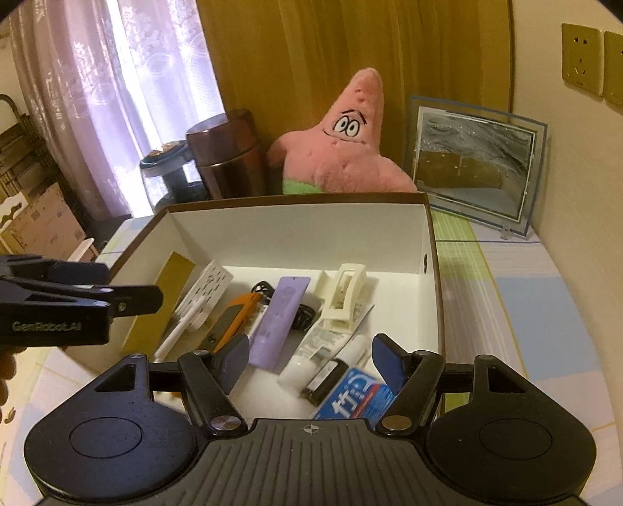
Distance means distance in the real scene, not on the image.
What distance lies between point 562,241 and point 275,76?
19.61 inches

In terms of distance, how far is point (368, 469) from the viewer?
4.4 centimetres

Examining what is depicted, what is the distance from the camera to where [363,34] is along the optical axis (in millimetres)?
325

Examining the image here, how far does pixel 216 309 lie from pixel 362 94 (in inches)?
14.11

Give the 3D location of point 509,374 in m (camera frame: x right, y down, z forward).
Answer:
(0.061, 0.032, 0.070)

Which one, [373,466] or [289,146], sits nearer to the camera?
[373,466]

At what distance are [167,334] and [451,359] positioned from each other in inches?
12.21

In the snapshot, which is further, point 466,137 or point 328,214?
point 466,137

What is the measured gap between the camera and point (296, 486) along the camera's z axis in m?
0.040

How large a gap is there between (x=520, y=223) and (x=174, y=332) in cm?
48.7

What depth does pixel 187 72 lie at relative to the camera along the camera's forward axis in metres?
1.042

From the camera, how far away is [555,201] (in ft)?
0.992

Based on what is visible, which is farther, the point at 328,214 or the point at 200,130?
the point at 200,130

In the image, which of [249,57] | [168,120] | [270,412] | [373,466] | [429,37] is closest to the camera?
[373,466]

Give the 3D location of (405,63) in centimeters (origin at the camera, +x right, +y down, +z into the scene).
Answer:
(14.4, -32.0, 34.9)

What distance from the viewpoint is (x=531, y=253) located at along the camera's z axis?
0.339 meters

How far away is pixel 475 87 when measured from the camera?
1.161 feet

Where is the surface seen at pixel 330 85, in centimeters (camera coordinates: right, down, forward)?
(2.9, -29.1, 39.0)

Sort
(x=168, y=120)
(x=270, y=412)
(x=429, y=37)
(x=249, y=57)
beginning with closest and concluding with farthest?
(x=270, y=412)
(x=429, y=37)
(x=249, y=57)
(x=168, y=120)

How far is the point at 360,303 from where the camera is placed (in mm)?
336

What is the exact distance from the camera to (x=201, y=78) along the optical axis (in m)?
1.067

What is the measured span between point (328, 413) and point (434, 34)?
0.516 meters

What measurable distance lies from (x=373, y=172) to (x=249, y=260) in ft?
0.690
